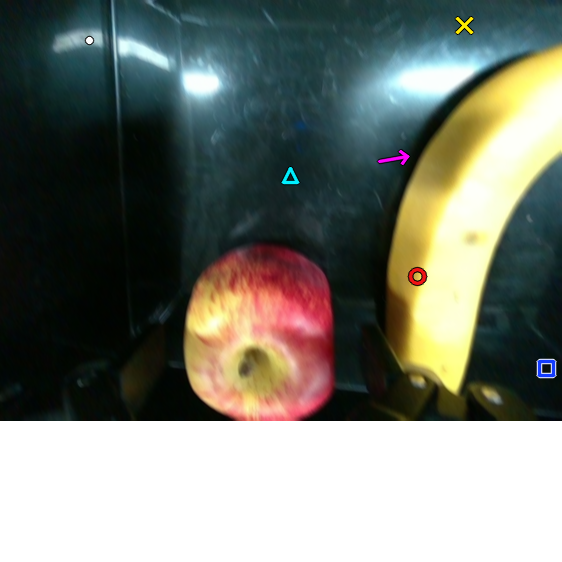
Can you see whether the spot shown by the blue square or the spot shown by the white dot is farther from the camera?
The spot shown by the blue square
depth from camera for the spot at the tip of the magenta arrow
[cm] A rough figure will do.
Around 16 centimetres
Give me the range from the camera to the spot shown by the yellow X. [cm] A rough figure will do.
Around 15 centimetres
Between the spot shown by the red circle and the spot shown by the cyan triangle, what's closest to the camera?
The spot shown by the red circle
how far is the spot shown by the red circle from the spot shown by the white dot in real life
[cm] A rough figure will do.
Around 18 centimetres
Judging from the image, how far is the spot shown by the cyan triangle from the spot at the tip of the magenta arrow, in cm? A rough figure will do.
Around 6 centimetres
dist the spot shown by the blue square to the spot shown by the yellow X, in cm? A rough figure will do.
Around 19 centimetres
